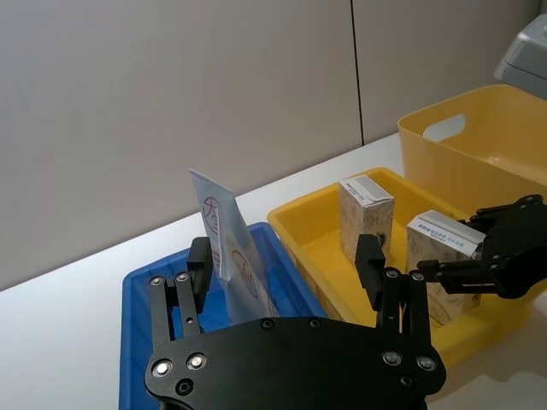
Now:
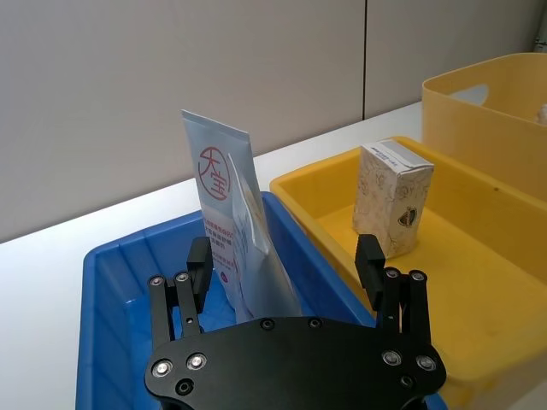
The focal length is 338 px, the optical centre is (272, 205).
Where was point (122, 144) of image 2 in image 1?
[150, 183]
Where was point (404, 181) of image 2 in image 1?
[369, 212]
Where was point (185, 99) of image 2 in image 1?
[200, 142]
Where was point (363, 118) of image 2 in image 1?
[363, 144]
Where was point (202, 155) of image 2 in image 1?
[205, 202]
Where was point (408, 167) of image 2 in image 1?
[371, 201]
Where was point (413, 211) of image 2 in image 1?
[382, 235]
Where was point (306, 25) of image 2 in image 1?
[301, 72]
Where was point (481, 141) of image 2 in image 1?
[444, 172]
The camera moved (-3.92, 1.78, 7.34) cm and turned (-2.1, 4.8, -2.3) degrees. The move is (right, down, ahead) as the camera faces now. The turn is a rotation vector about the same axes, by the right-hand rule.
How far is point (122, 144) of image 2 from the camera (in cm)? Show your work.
Match in image 1: (150, 183)
Lens distortion: small
Corrected for the turn = (150, 183) rotated by (2.1, -4.8, 2.3) degrees = (118, 164)
Disparity in y = 164 - 144 = 20 px
Pixels from centre = 164 - 205 = -41 px
Depth = (focal length * move down - pixels from centre * move ahead) / disparity = (338 * 1.78 - (-41) * 7.34) / 20 = (601.64 - (-300.94)) / 20 = 902.58 / 20 = 45.1 cm
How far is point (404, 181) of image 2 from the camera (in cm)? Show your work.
Match in image 1: (369, 212)
Lens distortion: small
Corrected for the turn = (369, 212) rotated by (2.1, -4.8, 2.3) degrees = (339, 203)
Disparity in x = 339 - 404 = -65 px
Pixels from centre = 339 - 272 = 67 px
Depth = (focal length * move right - pixels from centre * move ahead) / disparity = (338 * (-3.92) - 67 * 7.34) / (-65) = (-1324.96 - 491.78) / (-65) = -1816.74 / (-65) = 27.9 cm
